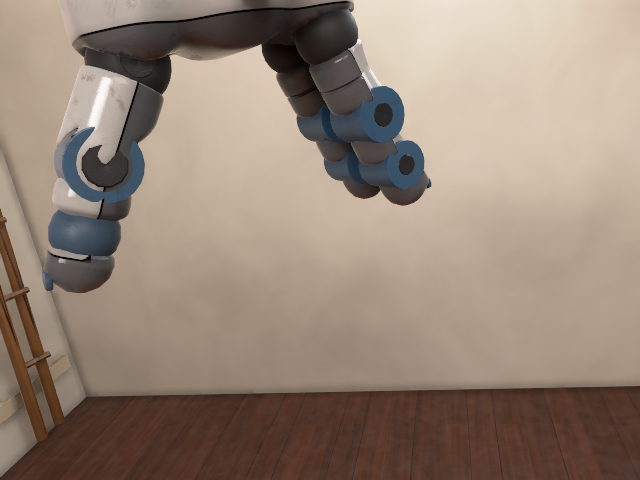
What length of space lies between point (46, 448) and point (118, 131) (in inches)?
92.36

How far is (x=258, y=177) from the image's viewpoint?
6.278 ft

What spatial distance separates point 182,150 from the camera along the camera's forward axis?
194.6 cm

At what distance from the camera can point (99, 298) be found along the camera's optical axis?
2248 millimetres

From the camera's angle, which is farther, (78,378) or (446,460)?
(78,378)

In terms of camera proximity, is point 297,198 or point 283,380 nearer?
point 297,198

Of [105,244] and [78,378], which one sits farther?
[78,378]

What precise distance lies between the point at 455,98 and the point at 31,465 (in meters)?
2.04

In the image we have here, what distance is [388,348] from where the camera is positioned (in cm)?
201.6

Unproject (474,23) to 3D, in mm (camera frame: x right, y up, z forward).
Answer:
(468, 656, 1601)

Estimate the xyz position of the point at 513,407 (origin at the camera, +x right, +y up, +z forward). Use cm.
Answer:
(67.8, -58.7, 185.2)

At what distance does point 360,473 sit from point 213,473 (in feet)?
1.66

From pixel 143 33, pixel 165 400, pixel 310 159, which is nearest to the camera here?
pixel 143 33

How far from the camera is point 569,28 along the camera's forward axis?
5.084 ft

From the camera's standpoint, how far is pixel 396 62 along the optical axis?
1.69 metres

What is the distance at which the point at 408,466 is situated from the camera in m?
1.67

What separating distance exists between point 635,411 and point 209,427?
150.4 centimetres

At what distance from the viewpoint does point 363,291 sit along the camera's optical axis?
6.444 feet

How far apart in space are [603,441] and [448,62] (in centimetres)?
126.6

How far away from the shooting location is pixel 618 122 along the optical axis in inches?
62.96

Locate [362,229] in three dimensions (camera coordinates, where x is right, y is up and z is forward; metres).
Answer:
(0.152, 0.038, 1.888)

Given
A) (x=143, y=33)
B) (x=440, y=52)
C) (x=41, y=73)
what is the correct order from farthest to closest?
(x=41, y=73) > (x=440, y=52) > (x=143, y=33)

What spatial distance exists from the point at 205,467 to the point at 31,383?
30.84 inches
